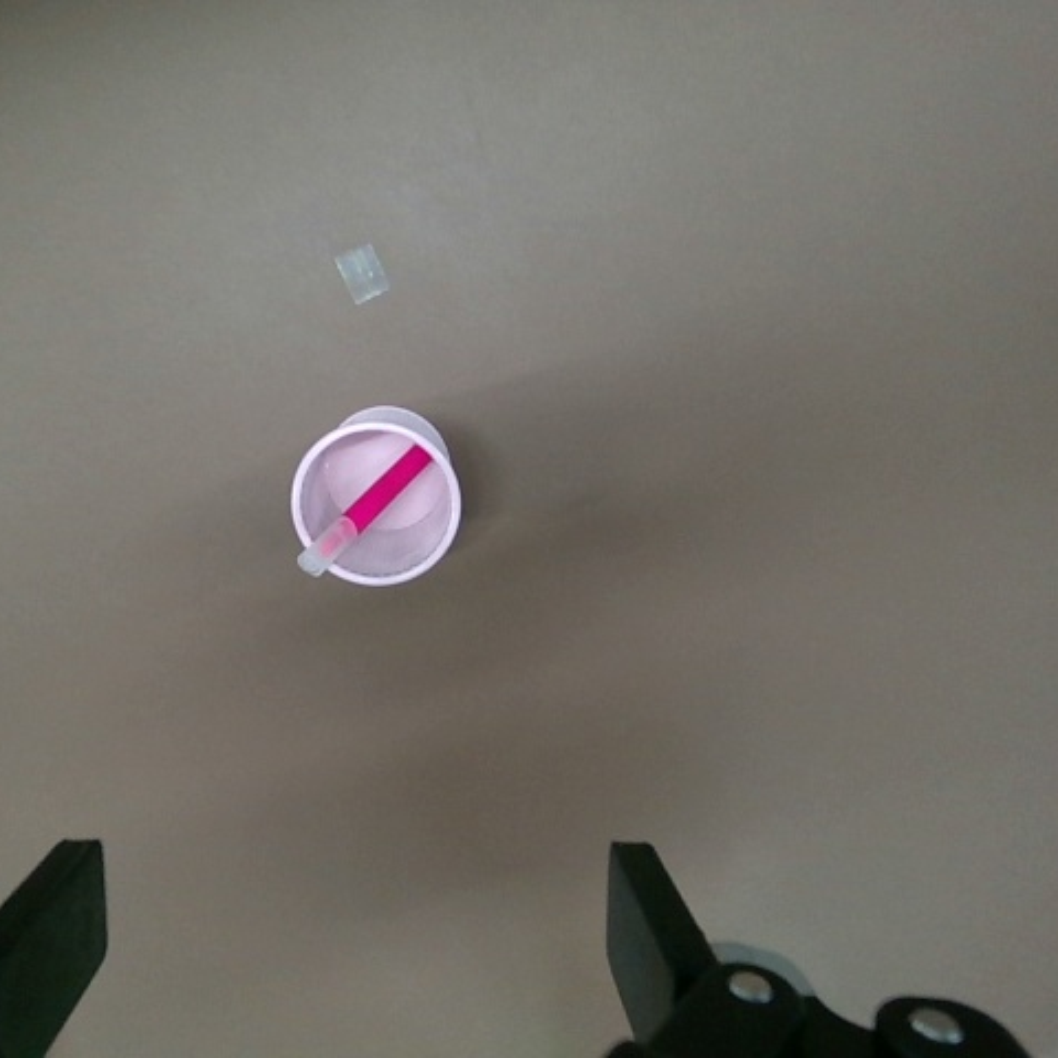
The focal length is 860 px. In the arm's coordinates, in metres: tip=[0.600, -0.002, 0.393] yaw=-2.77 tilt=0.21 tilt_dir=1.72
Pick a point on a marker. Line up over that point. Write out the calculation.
Marker: pixel (391, 492)
Where the gripper would land: (423, 470)
Error right in the image ≈ -0.017 m
Error up in the image ≈ -0.007 m
Image right, in the arm's axes = (cos(yaw), sin(yaw)) = (cos(-2.77), sin(-2.77)) = (-0.932, -0.363)
Image up, in the arm's axes = (-sin(yaw), cos(yaw)) = (0.363, -0.932)
Move = error right · image right + error up · image up = -0.017 · (-0.932, -0.363) + (-0.007) · (0.363, -0.932) = (0.013, 0.013) m
Goal = tip + move = (0.600, -0.002) + (0.013, 0.013) = (0.613, 0.011) m
Distance to move = √(0.013² + 0.013²) = 0.018 m
Lined up to begin with (within 0.02 m)? 0.018 < 0.02, so yes
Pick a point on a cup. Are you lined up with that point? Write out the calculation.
Cup: pixel (446, 523)
Where the gripper would land: (423, 470)
Error right in the image ≈ 0.014 m
Error up in the image ≈ -0.019 m
Image right, in the arm's axes = (cos(yaw), sin(yaw)) = (cos(-2.77), sin(-2.77)) = (-0.932, -0.363)
Image up, in the arm's axes = (-sin(yaw), cos(yaw)) = (0.363, -0.932)
Move = error right · image right + error up · image up = 0.014 · (-0.932, -0.363) + (-0.019) · (0.363, -0.932) = (-0.020, 0.013) m
Goal = tip + move = (0.600, -0.002) + (-0.020, 0.013) = (0.580, 0.011) m
Distance to move = √((-0.020)² + 0.013²) = 0.024 m
Lined up (within 0.02 m)? 0.024 ≥ 0.02, so no
